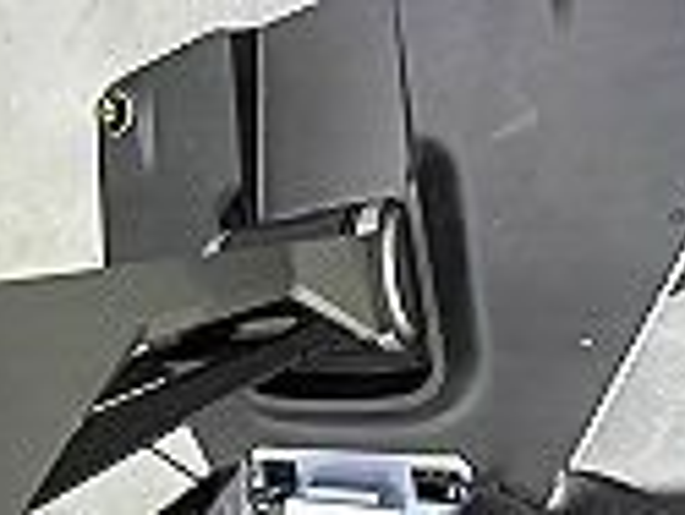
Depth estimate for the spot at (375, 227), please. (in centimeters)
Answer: 37 centimeters
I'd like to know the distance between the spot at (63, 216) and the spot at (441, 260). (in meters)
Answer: 0.96 meters
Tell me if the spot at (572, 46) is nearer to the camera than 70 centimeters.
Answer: Yep
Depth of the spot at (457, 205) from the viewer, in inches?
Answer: 16 inches
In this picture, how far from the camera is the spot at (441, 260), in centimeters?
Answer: 41 centimeters
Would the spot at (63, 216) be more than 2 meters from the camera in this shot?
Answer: Nope
